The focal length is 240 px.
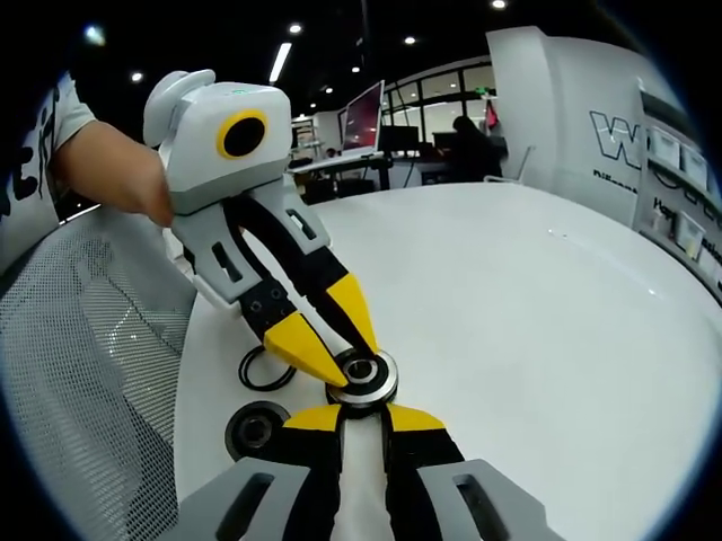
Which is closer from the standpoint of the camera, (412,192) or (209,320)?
(209,320)

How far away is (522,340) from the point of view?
0.15 metres

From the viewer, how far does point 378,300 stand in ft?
0.70

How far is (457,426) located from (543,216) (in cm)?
53.7

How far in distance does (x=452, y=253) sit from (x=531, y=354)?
0.566ft

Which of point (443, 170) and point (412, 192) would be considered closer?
point (412, 192)

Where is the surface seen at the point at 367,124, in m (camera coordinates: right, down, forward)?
(0.011, -0.490, 0.602)

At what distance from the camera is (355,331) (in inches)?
5.15

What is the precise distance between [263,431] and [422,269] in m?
0.22

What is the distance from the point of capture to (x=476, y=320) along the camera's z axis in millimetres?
179

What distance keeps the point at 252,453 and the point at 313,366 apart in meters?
0.06

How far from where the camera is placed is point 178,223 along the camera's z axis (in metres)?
0.09

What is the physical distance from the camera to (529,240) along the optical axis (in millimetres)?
310

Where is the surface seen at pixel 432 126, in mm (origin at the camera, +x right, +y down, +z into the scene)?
(1034, -2389, 2878)

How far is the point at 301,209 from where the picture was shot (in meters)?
0.13

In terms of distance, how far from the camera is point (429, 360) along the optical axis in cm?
15.2

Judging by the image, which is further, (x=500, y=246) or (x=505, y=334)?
(x=500, y=246)

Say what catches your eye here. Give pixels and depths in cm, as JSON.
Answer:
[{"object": "metal wheel", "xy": [363, 378], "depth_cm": 12.4}]
